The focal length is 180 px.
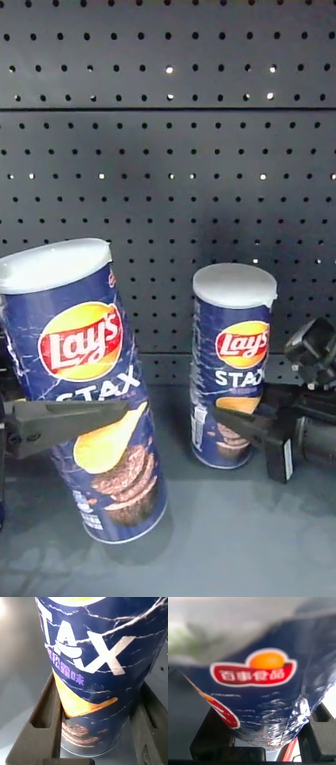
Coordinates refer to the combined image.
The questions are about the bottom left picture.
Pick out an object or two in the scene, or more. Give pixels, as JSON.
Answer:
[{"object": "can", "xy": [96, 645]}]

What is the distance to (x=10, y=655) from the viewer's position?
261 millimetres

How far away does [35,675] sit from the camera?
0.240m

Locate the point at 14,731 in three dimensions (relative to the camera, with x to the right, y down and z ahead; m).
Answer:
(-0.073, 0.053, 0.189)

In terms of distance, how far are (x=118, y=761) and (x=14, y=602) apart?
347 millimetres

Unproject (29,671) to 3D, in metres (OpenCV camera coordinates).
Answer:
(-0.073, -0.012, 0.244)

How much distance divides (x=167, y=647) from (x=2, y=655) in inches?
8.62

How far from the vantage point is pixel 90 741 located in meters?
0.116

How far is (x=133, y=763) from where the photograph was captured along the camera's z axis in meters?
0.184

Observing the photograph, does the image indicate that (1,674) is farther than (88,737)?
Yes

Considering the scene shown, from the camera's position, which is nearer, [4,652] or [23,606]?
[4,652]

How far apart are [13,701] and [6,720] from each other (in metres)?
0.024

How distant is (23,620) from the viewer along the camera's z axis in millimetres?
323

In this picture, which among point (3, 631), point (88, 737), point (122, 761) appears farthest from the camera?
point (3, 631)

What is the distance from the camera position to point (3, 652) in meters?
0.264

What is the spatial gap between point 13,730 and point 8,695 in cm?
4.6

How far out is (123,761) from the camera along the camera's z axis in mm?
183

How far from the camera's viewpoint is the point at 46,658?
26.2 centimetres
